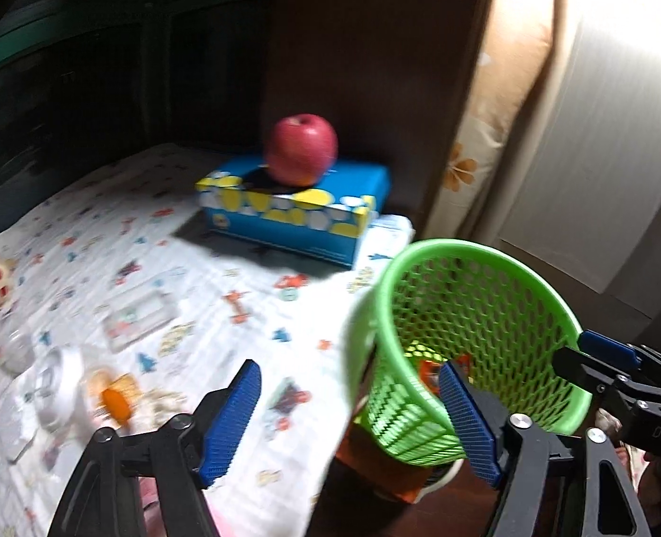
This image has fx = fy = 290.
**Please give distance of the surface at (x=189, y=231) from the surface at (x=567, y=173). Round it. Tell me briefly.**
Looks like 74 cm.

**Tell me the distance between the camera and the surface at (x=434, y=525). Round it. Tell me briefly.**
Maybe 53 cm.

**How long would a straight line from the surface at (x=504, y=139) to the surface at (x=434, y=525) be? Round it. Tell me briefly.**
They're about 103 cm apart.

